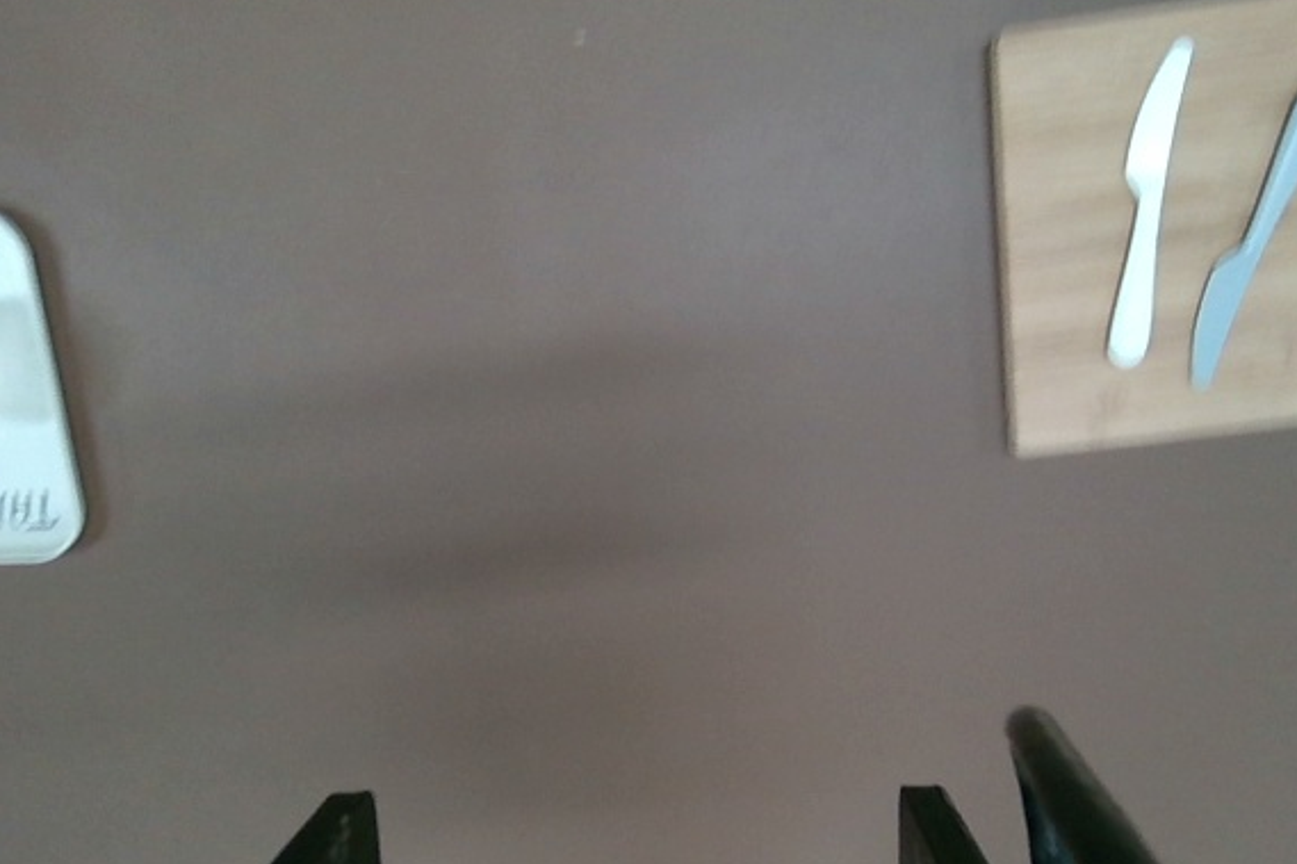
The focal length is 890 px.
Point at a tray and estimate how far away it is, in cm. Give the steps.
Pixel: (12, 386)
Edges: (23, 235), (23, 564)
Size in pixels = 564 - 235 = 329 px
Real size: about 21.0 cm
Depth = focal length * real size / size in pixels = 890 * 21.0 / 329 = 56.8 cm
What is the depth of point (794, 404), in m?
0.542
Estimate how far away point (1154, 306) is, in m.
0.512
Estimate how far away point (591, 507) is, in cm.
56.0
